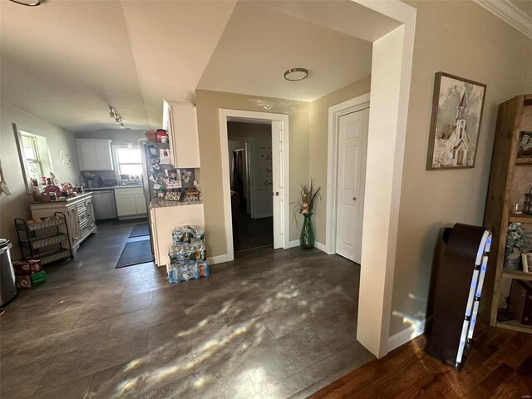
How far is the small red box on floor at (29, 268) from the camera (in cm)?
260.4
